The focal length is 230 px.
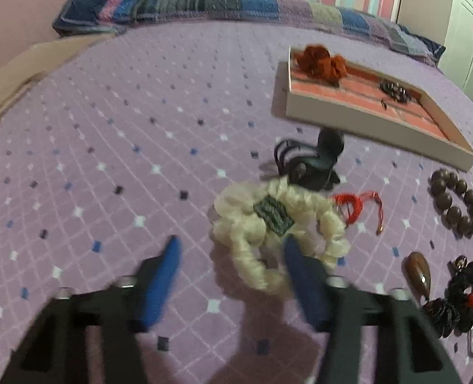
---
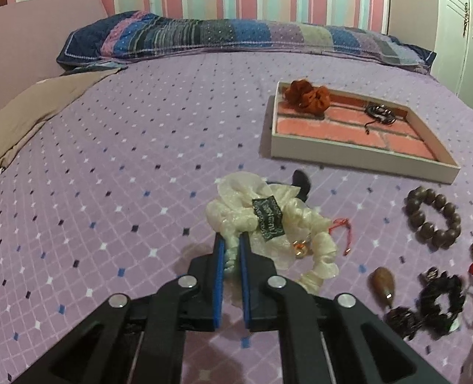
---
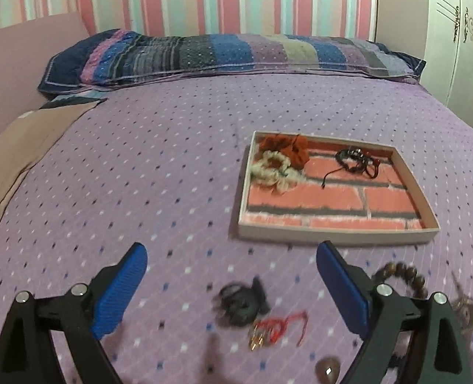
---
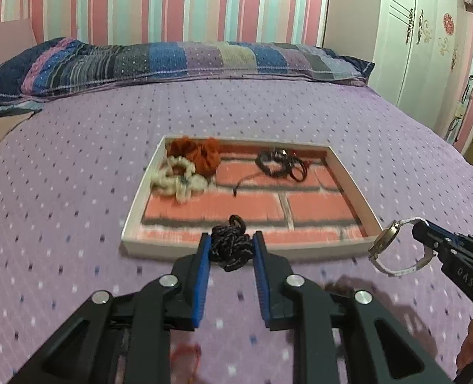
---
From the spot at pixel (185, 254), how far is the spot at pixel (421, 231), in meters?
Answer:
That's roughly 0.258 m.
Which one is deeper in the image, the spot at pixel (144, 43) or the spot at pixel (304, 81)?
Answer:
It's the spot at pixel (144, 43).
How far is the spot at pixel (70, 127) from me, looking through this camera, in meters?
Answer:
I'd estimate 0.495 m.
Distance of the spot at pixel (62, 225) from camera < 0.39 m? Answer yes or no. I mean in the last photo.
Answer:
Yes.
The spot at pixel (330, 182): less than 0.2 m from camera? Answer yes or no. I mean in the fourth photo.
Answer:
No.
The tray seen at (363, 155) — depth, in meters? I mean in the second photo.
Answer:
Estimated at 0.267 m.
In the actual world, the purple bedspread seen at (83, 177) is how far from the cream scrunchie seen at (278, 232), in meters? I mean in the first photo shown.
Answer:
Roughly 0.167 m in a straight line.
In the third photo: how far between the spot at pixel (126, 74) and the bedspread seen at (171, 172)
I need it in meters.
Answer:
Close to 0.762 m.
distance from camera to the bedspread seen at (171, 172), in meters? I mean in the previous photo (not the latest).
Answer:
0.421 m from the camera.
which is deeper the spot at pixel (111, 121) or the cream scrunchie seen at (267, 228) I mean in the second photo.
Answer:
The spot at pixel (111, 121) lies farther out.
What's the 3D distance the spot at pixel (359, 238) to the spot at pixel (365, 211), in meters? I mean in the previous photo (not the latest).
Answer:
Approximately 0.073 m.
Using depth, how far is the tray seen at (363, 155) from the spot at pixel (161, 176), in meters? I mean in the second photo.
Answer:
I'd say 0.264 m.
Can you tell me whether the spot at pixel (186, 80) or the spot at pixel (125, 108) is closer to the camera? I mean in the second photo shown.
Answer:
The nearer one is the spot at pixel (125, 108).
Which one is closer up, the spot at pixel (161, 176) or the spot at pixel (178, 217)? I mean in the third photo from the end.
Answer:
The spot at pixel (178, 217) is in front.
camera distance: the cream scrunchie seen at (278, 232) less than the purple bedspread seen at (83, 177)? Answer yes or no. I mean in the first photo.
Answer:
Yes.
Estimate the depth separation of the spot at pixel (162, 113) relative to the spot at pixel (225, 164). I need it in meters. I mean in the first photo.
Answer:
About 0.050 m.
